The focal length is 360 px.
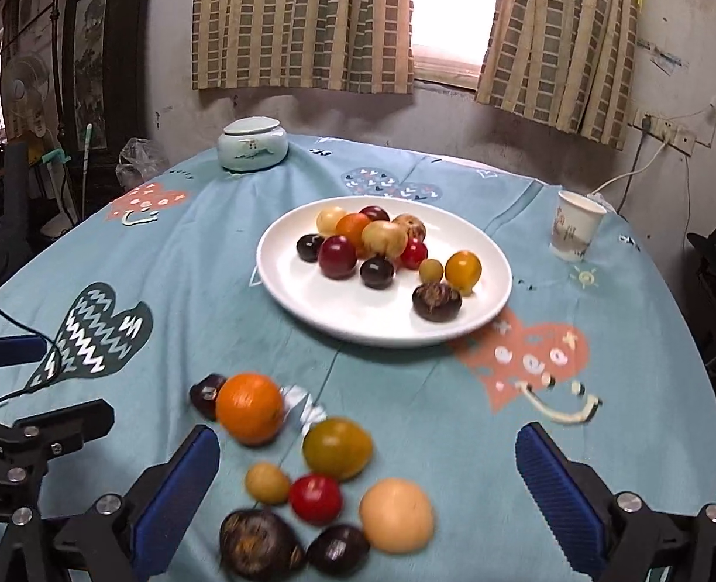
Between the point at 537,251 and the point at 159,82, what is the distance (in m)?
1.720

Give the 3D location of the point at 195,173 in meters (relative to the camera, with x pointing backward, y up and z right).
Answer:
(-0.614, 0.229, -0.308)

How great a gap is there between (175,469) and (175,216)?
48.3cm

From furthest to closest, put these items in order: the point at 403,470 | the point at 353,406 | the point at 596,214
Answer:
the point at 596,214 → the point at 353,406 → the point at 403,470

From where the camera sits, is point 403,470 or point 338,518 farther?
point 403,470

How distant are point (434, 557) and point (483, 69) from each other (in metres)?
1.085

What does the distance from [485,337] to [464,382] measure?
6.2 centimetres

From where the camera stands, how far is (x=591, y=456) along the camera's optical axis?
207mm

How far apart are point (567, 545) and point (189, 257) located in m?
0.425

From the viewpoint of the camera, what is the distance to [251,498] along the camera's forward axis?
18.9cm

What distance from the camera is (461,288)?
33.9 cm

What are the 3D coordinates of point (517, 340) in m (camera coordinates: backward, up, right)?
(-0.309, -0.044, 0.149)

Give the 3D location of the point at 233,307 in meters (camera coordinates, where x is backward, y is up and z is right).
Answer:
(-0.328, -0.015, -0.118)

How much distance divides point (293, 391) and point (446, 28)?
1175 mm

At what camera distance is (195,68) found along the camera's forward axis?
1.122 meters

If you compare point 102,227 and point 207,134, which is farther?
point 207,134

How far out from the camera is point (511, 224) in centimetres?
49.8

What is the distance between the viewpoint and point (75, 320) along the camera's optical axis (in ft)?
0.966

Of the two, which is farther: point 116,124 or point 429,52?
point 116,124

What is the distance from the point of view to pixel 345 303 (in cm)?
33.0

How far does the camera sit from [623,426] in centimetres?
22.4

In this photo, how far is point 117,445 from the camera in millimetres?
202

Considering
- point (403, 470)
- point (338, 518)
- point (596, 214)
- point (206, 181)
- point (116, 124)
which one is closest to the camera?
point (338, 518)
